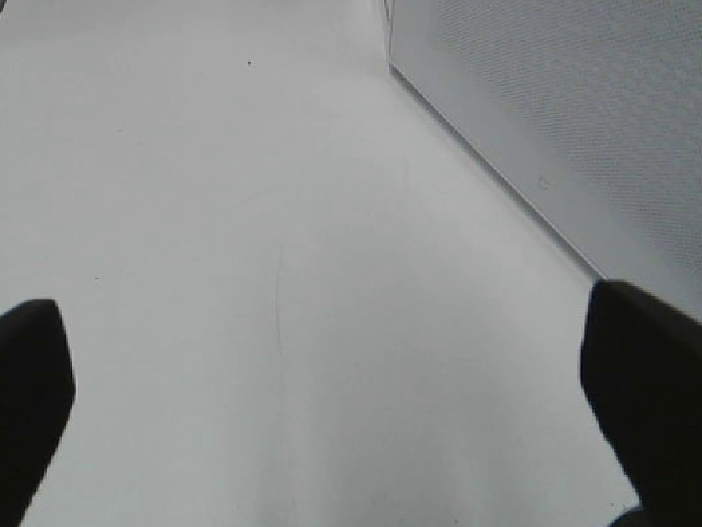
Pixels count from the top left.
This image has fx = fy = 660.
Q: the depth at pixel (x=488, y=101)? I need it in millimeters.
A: 440 millimeters.
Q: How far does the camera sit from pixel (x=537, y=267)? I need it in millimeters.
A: 438 millimeters.
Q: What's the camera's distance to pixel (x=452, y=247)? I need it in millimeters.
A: 446 millimeters.
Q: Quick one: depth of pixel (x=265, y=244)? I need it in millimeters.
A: 447 millimeters.
